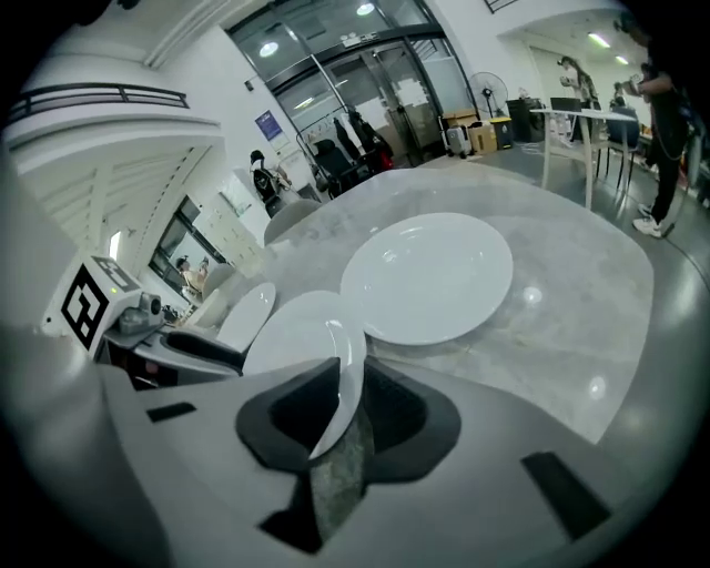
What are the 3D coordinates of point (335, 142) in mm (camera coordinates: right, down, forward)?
(-311, -2190, 2284)

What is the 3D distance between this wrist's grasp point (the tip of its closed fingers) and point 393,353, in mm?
35

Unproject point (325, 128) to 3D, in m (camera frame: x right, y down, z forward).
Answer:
(-0.464, -2.378, 2.127)

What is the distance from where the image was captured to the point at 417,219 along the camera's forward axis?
0.614 ft

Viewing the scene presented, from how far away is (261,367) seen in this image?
0.138 meters

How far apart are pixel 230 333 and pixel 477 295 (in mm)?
334

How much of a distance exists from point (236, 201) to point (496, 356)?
11.140 feet

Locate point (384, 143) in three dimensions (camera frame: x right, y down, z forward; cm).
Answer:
(45.8, -206.0, 216.1)

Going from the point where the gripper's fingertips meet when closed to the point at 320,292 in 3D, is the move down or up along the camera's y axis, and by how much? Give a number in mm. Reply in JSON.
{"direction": "up", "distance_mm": 39}

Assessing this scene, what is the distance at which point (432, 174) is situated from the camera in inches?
11.91

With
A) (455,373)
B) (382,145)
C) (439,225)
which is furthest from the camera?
(382,145)

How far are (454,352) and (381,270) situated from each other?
0.339 feet

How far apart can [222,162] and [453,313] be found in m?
3.795

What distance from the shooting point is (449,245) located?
0.147 m

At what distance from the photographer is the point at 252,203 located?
243.6 cm

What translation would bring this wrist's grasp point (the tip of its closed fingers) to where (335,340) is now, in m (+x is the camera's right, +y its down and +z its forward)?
(-0.008, -0.002, 0.023)

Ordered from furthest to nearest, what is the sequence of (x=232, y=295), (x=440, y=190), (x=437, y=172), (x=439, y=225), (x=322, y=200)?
(x=322, y=200) > (x=232, y=295) > (x=437, y=172) > (x=440, y=190) > (x=439, y=225)

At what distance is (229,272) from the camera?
0.606 m

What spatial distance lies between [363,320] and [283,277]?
210 mm

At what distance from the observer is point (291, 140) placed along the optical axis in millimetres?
2183

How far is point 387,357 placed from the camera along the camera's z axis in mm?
111

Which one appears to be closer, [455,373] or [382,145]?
[455,373]

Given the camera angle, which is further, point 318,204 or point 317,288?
point 318,204

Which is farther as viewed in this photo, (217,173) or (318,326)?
(217,173)

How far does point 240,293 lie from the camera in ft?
1.211

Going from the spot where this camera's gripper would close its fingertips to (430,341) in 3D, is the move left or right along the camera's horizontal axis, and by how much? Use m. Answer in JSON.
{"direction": "right", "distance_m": 0.056}

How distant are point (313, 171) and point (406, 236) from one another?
3.019 metres
